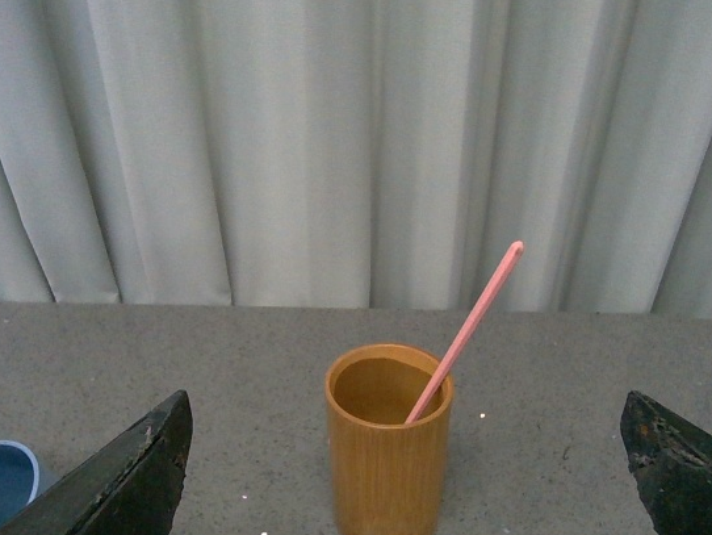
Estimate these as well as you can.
**Question:** I wonder if the point at 685,425 is further away from the camera than the point at 488,93. True or false?
**Answer:** False.

**Question:** depth check: the point at 214,136 vs the point at 347,391, which is farther
**Answer:** The point at 214,136.

**Question:** Say the depth of the point at 679,71. Measure in meters.
**Answer:** 0.533 meters.

**Question:** Distance of the point at 400,122 from the lens (meters)?
**Answer:** 0.575 meters.

**Question:** What's the depth to the point at 710,529 (meters)?
**Answer:** 0.077 meters.

**Question:** What distance separates the point at 710,529 from the point at 488,93 (meters)?
**Answer:** 0.528 meters.

**Question:** If I drew a straight line from the point at 679,71 to the point at 400,122, how long would it be (meters)?
**Answer:** 0.286 meters.

